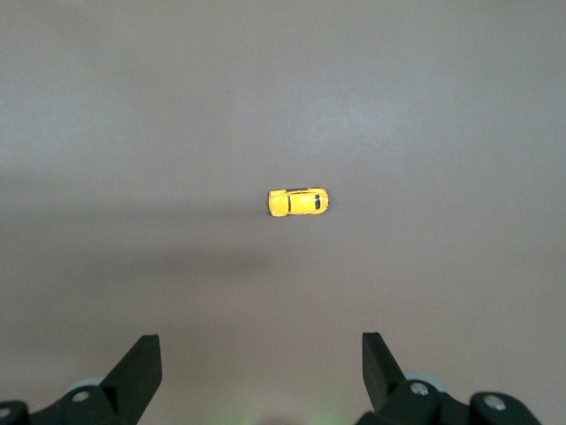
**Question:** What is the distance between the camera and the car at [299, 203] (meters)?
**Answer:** 0.586

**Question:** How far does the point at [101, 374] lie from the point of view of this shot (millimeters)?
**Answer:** 697

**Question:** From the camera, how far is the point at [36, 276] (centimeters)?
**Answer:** 66.8

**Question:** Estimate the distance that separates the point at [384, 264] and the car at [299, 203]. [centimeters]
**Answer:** 20.4

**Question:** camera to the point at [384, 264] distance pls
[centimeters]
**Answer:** 64.1

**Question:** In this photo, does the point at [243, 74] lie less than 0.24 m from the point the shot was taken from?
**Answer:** No

